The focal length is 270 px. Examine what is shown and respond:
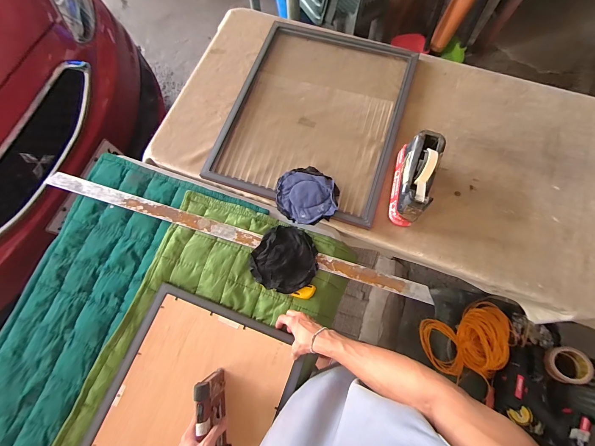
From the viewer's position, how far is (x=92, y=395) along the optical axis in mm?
601

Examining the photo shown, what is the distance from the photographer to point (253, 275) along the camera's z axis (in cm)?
65.3

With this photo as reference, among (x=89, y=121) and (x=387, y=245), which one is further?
(x=89, y=121)

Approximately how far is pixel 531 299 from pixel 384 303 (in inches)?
29.10

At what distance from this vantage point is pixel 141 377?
60.3 centimetres

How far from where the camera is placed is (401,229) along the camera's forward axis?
0.681m

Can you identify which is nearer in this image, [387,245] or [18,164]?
[387,245]

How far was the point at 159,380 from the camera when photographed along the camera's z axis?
60.0 cm

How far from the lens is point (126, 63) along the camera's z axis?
46.55 inches

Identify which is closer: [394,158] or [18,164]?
[394,158]

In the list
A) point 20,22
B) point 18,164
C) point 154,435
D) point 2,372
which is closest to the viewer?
point 154,435

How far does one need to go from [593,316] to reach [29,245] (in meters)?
1.595

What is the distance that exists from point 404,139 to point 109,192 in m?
0.798

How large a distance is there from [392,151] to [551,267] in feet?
1.519

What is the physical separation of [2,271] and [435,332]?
4.695 ft

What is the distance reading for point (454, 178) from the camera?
715mm

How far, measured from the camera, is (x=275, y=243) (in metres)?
0.670

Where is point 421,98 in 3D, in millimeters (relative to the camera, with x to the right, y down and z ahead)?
(352, -353, 776)

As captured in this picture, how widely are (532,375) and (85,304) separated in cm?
127.8

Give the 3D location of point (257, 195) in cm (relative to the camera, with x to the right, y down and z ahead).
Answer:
(-11.2, -7.7, 76.2)

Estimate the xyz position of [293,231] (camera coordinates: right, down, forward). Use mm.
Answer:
(-11, 20, 680)

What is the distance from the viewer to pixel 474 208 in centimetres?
68.9

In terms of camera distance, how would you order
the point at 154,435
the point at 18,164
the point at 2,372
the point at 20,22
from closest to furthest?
1. the point at 154,435
2. the point at 2,372
3. the point at 18,164
4. the point at 20,22
